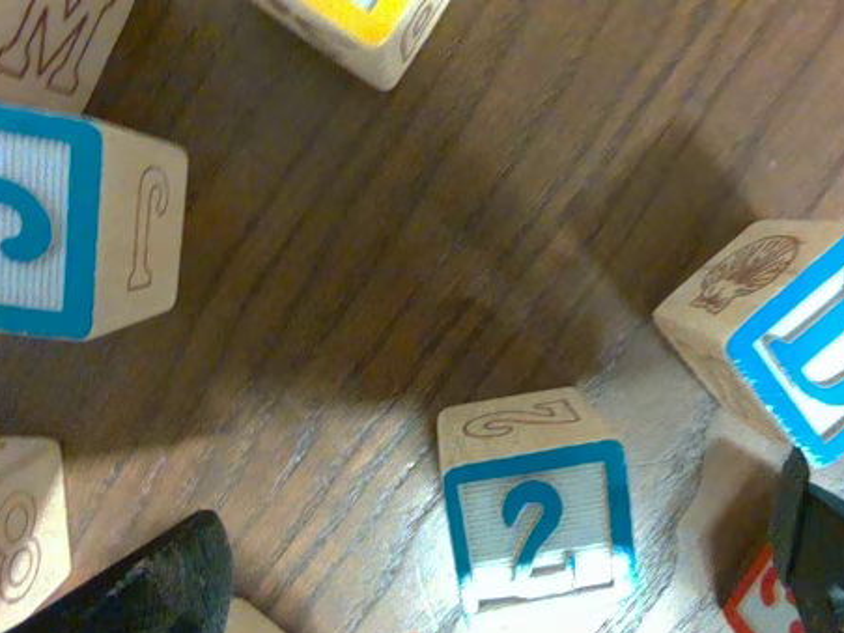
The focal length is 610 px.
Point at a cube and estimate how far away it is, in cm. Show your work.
Location: (531, 454)
Endpoints: (449, 512), (628, 486)
Size in the image = √((628 − 449)² + (512 − 486)²) = 181 px
True size ≈ 2.9 cm
Distance from the camera = focal length × true size ÷ size in the image = 610 × 2.9 ÷ 181 = 9.8 cm
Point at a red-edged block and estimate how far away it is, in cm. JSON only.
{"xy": [781, 626], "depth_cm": 8.7}
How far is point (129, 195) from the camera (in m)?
0.091
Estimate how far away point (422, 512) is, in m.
0.129
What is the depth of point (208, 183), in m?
0.114
